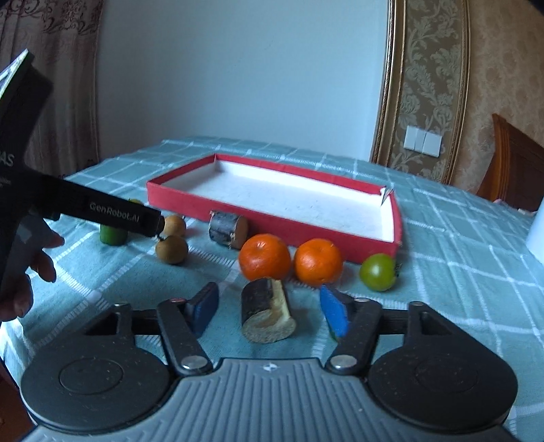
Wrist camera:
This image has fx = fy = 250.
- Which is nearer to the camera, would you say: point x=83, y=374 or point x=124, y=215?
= point x=83, y=374
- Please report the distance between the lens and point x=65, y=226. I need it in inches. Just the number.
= 10.1
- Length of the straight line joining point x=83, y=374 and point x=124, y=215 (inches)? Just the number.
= 4.5
